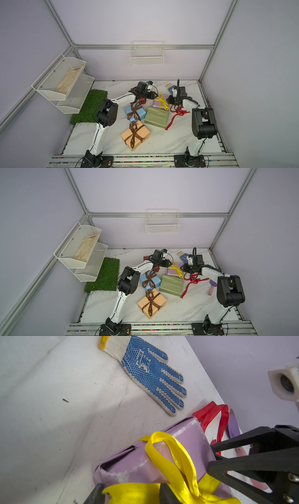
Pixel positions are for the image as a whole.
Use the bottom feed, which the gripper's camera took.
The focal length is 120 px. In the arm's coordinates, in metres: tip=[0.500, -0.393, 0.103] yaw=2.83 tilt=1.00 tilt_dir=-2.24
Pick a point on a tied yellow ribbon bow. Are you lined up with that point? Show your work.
Tied yellow ribbon bow: at (189, 483)
Going straight down, the gripper lands at: (134, 490)
Error right in the image ≈ 0.049 m
Error up in the image ≈ 0.005 m
Image right, in the arm's axes = (cos(yaw), sin(yaw)) = (cos(2.83), sin(2.83)) = (-0.952, 0.307)
Image up, in the arm's axes = (-sin(yaw), cos(yaw)) = (-0.307, -0.952)
Move = error right × image right + error up × image up = 0.049 × (-0.952, 0.307) + 0.005 × (-0.307, -0.952) = (-0.048, 0.010) m
Goal = tip + move = (0.500, -0.393) + (-0.048, 0.010) = (0.452, -0.383) m
Length of the move = √((-0.048)² + 0.010²) = 0.049 m
Lined up (within 0.02 m)? 0.049 ≥ 0.02, so no
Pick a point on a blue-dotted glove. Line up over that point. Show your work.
Blue-dotted glove: at (147, 367)
Going straight down, the gripper lands at: (134, 490)
Error right in the image ≈ 0.063 m
Error up in the image ≈ 0.207 m
Image right, in the arm's axes = (cos(yaw), sin(yaw)) = (cos(2.83), sin(2.83)) = (-0.952, 0.307)
Image up, in the arm's axes = (-sin(yaw), cos(yaw)) = (-0.307, -0.952)
Move = error right × image right + error up × image up = 0.063 × (-0.952, 0.307) + 0.207 × (-0.307, -0.952) = (-0.124, -0.178) m
Goal = tip + move = (0.500, -0.393) + (-0.124, -0.178) = (0.376, -0.571) m
Length of the move = √((-0.124)² + (-0.178)²) = 0.217 m
Lined up before the move (within 0.02 m)? 0.217 ≥ 0.02, so no
